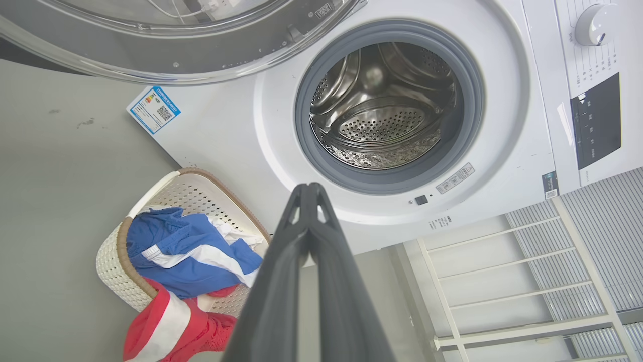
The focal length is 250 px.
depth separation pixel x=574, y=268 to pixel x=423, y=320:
415 millimetres
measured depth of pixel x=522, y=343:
1554 millimetres
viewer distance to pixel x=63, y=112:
446 millimetres
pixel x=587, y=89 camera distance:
382 millimetres
